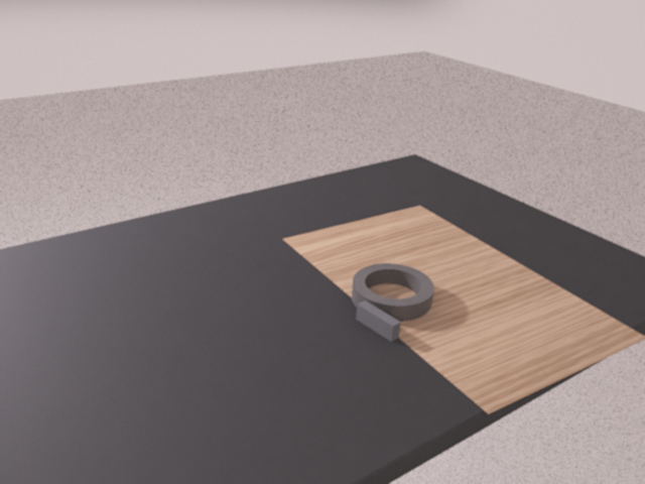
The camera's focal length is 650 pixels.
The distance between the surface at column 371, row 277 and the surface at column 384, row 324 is 11 cm.
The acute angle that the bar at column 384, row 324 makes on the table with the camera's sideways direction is 48 deg.
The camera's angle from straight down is 62 deg.
